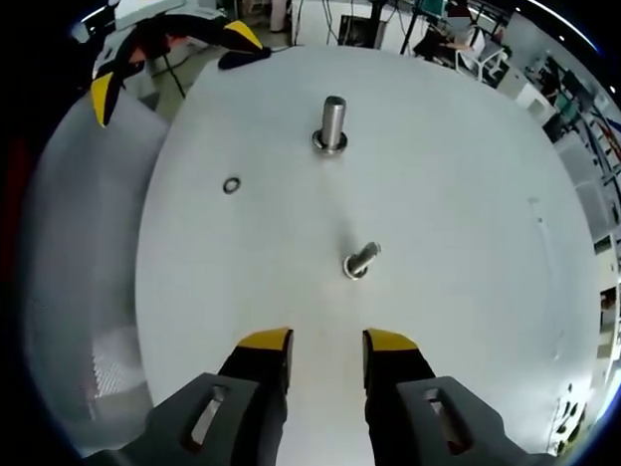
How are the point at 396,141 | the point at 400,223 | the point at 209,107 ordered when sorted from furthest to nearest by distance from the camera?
the point at 209,107 > the point at 396,141 > the point at 400,223

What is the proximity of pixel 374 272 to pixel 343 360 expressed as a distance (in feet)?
0.259

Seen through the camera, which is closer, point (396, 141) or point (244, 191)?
point (244, 191)

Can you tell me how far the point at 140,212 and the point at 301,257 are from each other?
0.703 feet

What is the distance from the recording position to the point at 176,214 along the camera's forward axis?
19.1 cm

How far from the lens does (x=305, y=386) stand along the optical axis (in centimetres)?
13.7

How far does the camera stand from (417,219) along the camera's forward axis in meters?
0.190

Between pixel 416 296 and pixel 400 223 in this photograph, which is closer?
pixel 416 296

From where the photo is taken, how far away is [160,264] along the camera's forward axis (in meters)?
0.172

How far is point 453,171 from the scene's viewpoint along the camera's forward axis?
8.46 inches

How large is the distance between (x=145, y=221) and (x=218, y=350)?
164mm

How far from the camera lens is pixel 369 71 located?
0.975 ft

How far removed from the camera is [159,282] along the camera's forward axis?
16.5 centimetres

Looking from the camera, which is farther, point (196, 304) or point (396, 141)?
point (396, 141)

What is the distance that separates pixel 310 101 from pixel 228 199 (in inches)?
7.02

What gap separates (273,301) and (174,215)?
0.454ft

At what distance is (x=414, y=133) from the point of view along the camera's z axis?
0.769 ft

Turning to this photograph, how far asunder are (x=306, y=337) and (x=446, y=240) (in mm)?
163

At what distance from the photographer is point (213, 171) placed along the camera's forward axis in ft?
0.684

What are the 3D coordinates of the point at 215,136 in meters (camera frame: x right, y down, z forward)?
(-0.121, -0.122, 0.228)

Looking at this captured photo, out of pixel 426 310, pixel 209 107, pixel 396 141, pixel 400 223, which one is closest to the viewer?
pixel 426 310

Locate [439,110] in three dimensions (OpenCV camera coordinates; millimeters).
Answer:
(215, -211, 264)

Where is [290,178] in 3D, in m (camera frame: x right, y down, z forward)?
(-0.020, -0.054, 0.203)
